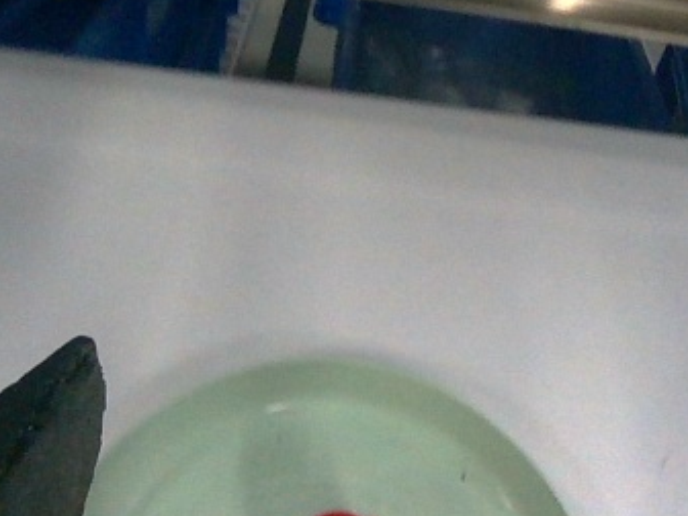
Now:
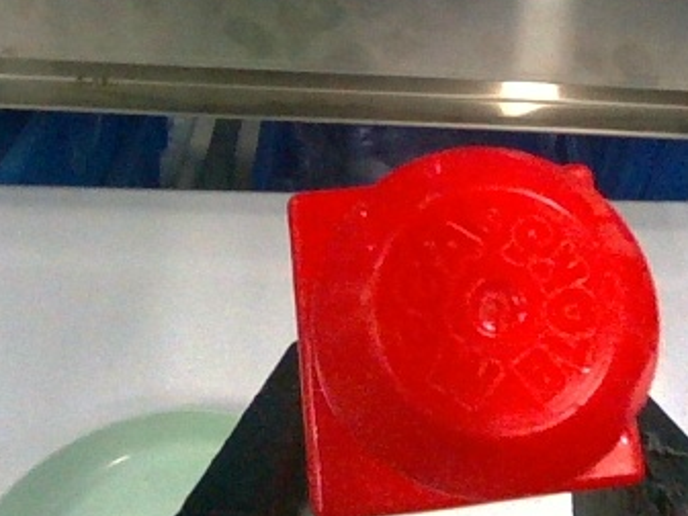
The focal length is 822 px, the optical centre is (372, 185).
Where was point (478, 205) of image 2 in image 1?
moved
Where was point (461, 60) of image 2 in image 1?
out of view
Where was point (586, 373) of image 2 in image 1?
moved
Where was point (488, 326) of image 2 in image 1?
moved
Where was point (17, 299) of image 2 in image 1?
[112, 200]
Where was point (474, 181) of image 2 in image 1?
moved
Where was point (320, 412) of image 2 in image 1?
on the gripper
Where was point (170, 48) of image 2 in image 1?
out of view
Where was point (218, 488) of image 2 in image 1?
on the gripper
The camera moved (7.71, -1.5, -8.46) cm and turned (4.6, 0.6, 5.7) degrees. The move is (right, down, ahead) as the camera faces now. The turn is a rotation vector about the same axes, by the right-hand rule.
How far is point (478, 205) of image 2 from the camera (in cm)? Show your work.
In image 1: it moved, so can't triangulate
Depth ≈ 6.9 cm
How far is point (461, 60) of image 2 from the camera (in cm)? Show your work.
In image 1: out of view, so can't triangulate
Depth ≈ 42.3 cm
